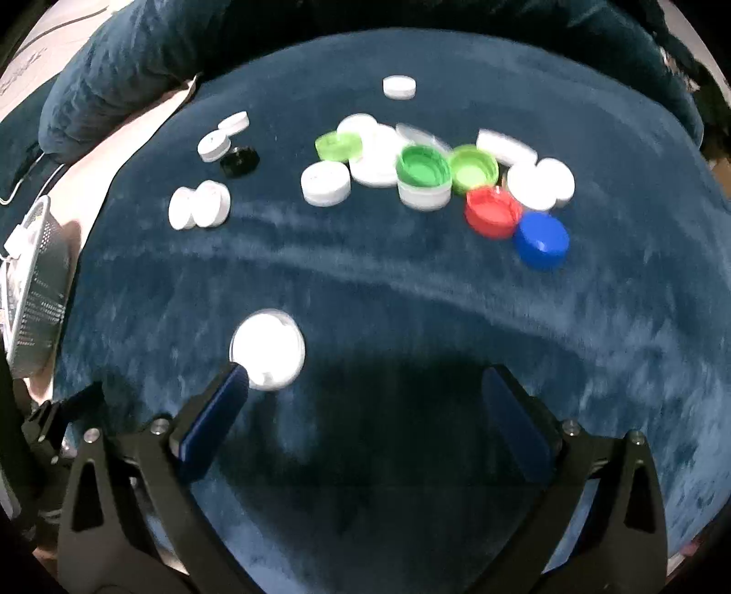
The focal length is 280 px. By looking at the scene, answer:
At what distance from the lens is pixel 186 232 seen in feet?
0.597

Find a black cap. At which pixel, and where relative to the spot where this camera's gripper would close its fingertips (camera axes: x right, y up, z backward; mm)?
(240, 161), offset (-95, 139, -51)

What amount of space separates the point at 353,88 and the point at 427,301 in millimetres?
246

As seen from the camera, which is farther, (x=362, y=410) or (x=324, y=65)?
(x=324, y=65)

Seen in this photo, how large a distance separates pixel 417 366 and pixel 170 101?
58.5cm

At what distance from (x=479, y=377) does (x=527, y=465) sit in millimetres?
57

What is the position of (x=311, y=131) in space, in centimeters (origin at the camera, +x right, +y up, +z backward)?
(-4.4, 13.8, -20.3)

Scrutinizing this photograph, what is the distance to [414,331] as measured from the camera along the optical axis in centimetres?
13.3

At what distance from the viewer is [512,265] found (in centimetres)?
13.3

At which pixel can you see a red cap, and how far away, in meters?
(492, 213), 0.131 meters

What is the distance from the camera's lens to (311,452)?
11.8 cm

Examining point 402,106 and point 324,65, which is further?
point 324,65

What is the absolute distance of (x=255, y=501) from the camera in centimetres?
10.8

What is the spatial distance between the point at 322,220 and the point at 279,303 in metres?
0.056

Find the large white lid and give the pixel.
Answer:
(268, 350)

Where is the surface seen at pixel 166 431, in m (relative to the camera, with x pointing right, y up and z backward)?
(-0.060, -0.041, -0.063)

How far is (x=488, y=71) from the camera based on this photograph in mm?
243

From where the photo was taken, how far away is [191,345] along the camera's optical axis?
0.149 metres

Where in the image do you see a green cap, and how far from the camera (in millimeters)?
[423, 167], 142 millimeters

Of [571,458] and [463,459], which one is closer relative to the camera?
[571,458]

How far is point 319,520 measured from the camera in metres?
0.103

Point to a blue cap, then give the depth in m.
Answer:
(542, 240), 0.117 m
